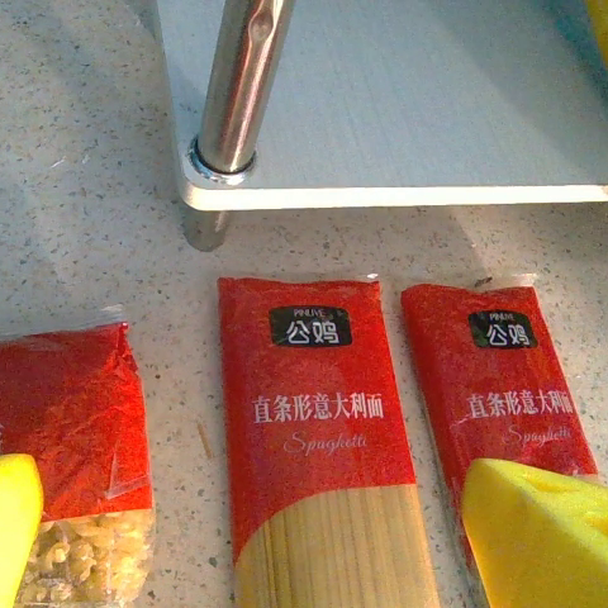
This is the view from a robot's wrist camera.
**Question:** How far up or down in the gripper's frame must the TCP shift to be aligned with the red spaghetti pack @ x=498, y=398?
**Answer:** down: 7.8 cm

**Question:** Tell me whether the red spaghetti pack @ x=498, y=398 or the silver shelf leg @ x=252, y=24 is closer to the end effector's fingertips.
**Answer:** silver shelf leg

